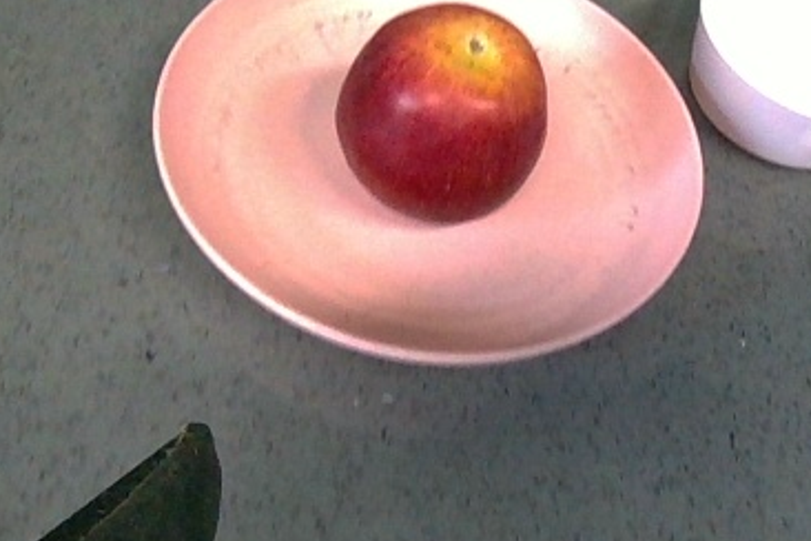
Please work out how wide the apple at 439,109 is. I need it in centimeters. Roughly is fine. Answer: It's about 8 cm across.
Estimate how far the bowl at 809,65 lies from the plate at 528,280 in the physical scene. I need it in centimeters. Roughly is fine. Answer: The distance is about 22 cm.
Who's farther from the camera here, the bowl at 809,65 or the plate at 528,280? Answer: The bowl sits farther back.
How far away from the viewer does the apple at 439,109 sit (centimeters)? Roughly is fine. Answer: Close to 31 cm.
